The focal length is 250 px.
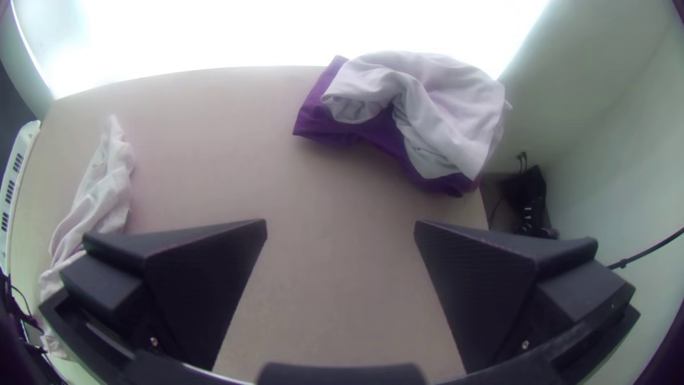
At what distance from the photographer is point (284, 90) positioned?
41.4 cm

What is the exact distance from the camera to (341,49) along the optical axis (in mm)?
623

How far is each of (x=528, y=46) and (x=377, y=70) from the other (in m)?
0.600

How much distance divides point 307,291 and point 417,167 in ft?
0.683

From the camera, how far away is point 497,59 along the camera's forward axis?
0.598 m

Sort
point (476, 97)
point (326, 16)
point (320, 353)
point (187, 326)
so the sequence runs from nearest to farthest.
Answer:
point (187, 326) < point (320, 353) < point (476, 97) < point (326, 16)

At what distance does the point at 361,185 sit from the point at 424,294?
0.578 feet

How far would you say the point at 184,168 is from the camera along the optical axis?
1.046ft

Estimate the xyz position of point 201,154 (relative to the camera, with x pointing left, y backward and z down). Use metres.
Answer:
(0.219, -0.334, -0.014)

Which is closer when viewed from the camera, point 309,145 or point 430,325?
point 430,325

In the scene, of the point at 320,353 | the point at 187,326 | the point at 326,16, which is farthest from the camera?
the point at 326,16

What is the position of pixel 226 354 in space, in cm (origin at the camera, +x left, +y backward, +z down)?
(14.4, -20.6, 23.6)

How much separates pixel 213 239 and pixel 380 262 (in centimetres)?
26.5

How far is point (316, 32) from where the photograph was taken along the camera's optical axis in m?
0.580

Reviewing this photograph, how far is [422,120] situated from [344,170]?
0.133 metres

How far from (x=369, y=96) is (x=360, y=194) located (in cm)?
13.3

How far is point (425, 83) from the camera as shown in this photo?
1.041ft

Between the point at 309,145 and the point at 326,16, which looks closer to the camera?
the point at 309,145

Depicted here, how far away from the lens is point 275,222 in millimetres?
302

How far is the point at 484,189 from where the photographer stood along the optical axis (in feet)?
4.344

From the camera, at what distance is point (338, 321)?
0.823ft

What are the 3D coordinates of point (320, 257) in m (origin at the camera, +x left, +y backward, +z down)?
(0.028, -0.289, 0.116)
